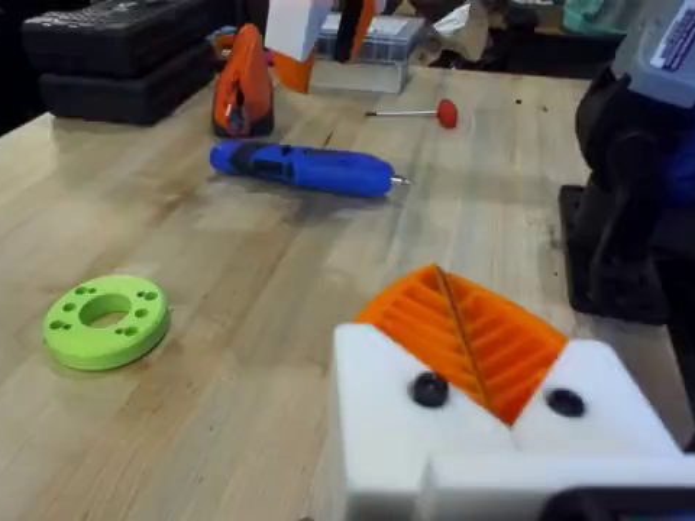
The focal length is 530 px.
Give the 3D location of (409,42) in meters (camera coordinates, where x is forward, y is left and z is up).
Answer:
(0.767, -0.087, 0.312)

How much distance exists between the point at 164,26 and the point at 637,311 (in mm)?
664

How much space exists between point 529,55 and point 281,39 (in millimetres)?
1511

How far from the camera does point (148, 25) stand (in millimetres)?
682

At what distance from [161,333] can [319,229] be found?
0.629ft

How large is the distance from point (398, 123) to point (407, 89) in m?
0.136

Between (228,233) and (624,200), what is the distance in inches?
13.22

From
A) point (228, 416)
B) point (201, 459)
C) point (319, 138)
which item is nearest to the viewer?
point (201, 459)

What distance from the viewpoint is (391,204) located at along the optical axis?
1.830ft

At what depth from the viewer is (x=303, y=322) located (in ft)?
1.349

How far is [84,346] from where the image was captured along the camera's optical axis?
354 mm

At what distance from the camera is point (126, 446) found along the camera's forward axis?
12.43 inches

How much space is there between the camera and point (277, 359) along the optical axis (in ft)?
1.240

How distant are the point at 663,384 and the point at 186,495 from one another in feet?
1.058

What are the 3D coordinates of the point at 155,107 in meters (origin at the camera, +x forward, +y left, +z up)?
(0.703, 0.261, 0.208)

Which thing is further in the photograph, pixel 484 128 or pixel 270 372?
pixel 484 128

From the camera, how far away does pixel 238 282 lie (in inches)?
17.55

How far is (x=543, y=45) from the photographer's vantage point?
165.3 centimetres

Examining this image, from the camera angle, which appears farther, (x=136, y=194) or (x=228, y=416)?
(x=136, y=194)

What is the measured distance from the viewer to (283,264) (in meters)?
0.469

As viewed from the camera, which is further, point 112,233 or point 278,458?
point 112,233

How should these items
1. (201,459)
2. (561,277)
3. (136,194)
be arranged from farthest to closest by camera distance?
(136,194) > (561,277) > (201,459)

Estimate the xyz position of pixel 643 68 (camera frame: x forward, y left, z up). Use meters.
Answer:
(0.364, -0.195, 0.127)
